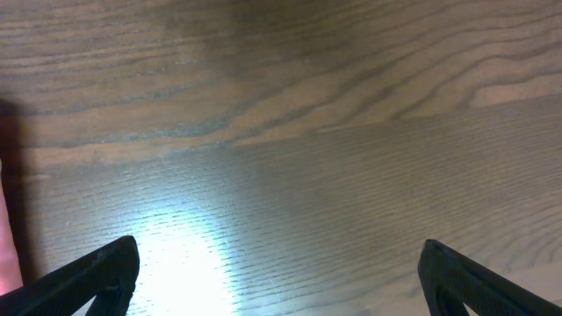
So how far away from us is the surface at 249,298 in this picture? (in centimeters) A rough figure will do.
26
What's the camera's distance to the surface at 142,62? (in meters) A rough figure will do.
0.22
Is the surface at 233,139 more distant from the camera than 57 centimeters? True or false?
False.
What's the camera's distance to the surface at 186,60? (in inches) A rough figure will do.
9
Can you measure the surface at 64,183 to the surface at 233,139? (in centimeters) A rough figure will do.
13
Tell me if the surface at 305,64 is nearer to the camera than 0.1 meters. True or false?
False.
